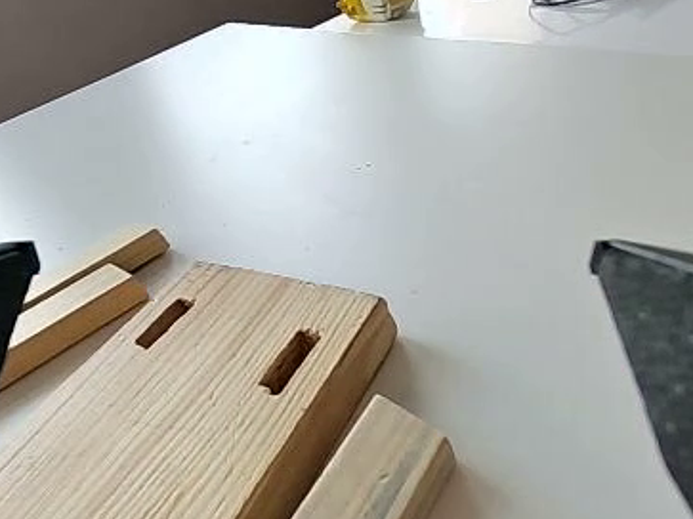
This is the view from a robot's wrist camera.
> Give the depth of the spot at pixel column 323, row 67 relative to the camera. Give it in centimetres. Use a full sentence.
The spot at pixel column 323, row 67 has a depth from the camera of 65.3 centimetres.
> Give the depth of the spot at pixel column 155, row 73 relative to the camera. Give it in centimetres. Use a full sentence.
The spot at pixel column 155, row 73 has a depth from the camera of 80.5 centimetres.
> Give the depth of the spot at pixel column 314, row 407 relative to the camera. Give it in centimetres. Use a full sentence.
The spot at pixel column 314, row 407 has a depth from the camera of 24.4 centimetres.
